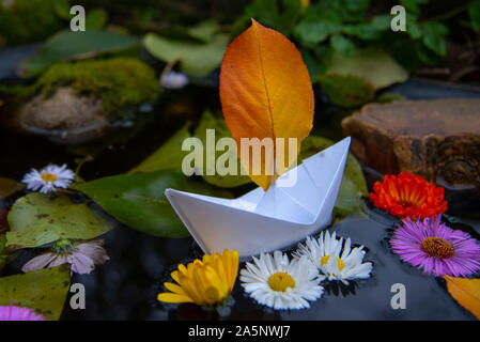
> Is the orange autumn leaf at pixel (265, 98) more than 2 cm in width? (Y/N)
Y
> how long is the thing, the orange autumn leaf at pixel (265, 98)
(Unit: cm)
7.8 cm
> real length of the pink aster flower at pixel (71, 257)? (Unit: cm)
4.6 cm
